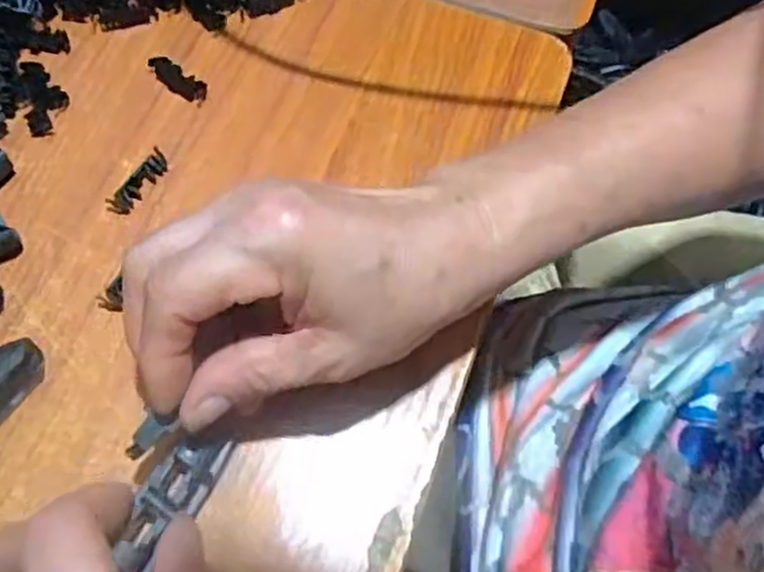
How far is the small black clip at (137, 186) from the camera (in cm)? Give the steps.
Opposite edges: (164, 155), (111, 212)
Physical size ≈ 3.7 cm
Apparent size = sqrt((164 - 111)^2 + (212 - 155)^2) = 78 px
Focal length ≈ 750 px
Depth = focal length * physical size / apparent size = 750 * 3.7 / 78 = 35.6 cm
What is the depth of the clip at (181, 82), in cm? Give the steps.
Opposite edges: (147, 61), (205, 100)
Physical size ≈ 3.6 cm
Apparent size = sqrt((205 - 147)^2 + (100 - 61)^2) = 70 px
Depth = focal length * physical size / apparent size = 750 * 3.6 / 70 = 38.6 cm
